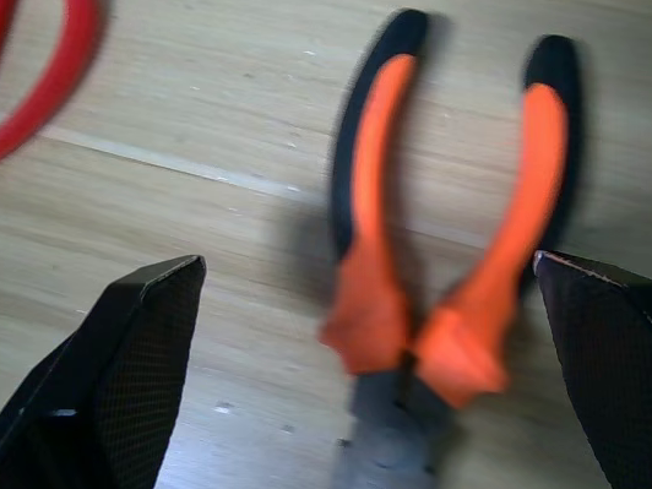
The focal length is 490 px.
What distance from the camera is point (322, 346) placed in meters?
0.125

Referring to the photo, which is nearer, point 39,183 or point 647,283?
point 647,283

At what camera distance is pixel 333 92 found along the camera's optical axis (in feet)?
0.444

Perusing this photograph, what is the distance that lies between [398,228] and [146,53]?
9.5 centimetres

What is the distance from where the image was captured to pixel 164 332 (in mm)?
80

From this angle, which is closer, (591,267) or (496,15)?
(591,267)

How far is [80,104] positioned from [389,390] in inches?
4.88

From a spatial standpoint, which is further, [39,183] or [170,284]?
[39,183]

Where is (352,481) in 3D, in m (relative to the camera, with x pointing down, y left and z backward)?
(0.054, -0.006, -0.110)

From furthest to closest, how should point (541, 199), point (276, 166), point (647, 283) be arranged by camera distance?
point (276, 166), point (541, 199), point (647, 283)

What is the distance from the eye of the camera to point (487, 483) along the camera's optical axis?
0.370 ft

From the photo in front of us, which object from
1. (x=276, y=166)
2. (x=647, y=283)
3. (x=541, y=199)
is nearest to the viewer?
(x=647, y=283)

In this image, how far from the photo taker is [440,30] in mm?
133

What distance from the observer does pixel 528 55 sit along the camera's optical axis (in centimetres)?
12.4

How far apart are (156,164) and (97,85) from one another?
0.112 feet

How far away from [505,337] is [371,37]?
0.293 feet

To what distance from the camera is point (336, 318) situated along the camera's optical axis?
0.114 meters

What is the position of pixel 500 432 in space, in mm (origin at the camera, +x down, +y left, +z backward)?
(44, -41, -114)

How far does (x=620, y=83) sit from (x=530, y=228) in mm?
49

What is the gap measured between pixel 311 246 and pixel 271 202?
0.017 m

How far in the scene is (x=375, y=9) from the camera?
0.138 metres

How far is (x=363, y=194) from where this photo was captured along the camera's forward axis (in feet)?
0.383

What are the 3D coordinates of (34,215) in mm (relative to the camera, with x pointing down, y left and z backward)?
(-9, 88, -143)
